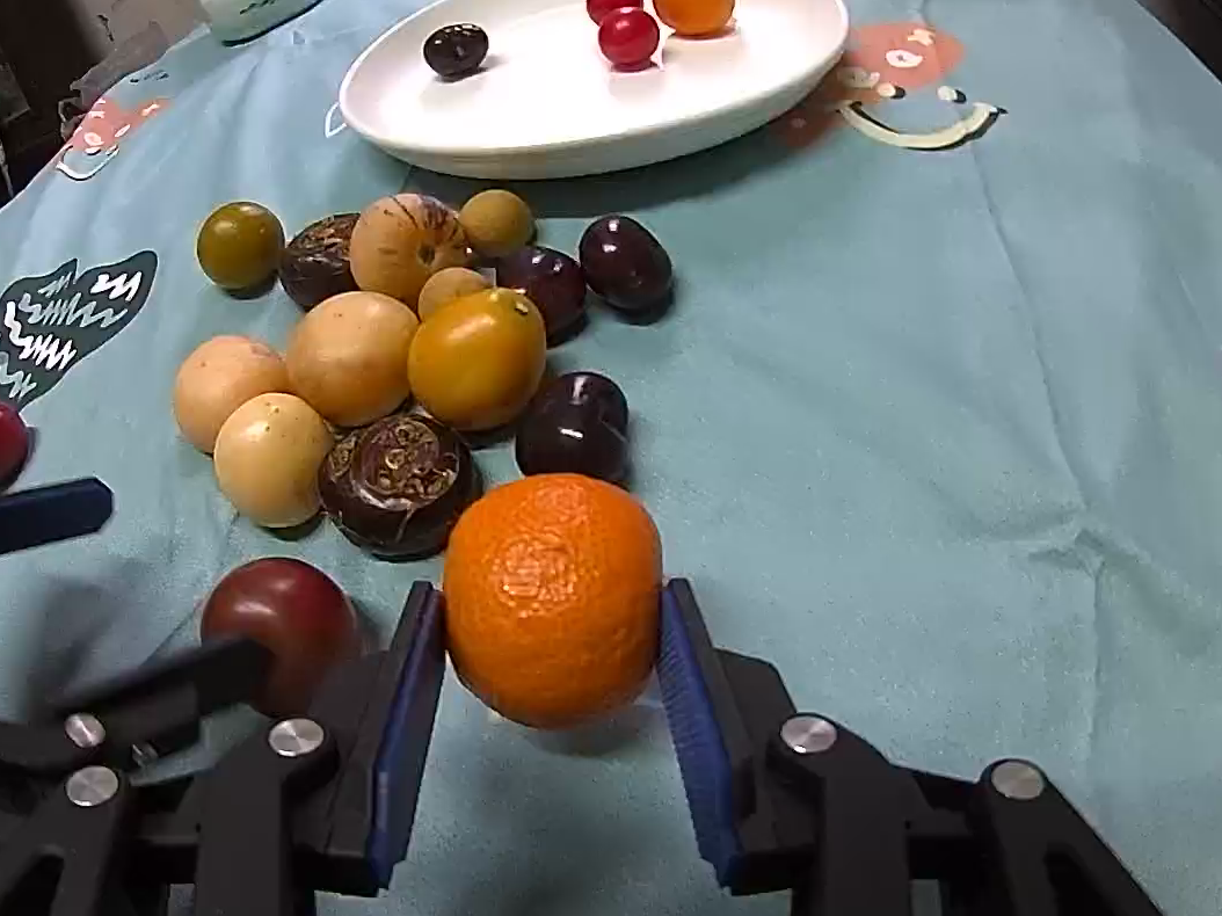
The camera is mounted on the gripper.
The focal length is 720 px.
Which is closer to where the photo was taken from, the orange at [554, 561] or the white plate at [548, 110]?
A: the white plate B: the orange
B
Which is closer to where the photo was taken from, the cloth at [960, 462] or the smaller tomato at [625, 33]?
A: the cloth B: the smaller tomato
A
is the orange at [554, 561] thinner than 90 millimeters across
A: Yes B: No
A
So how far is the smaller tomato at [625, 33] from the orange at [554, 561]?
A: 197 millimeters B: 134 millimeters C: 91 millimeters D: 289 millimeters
D
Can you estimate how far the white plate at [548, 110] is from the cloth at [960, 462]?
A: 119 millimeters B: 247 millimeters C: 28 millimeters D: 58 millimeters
B
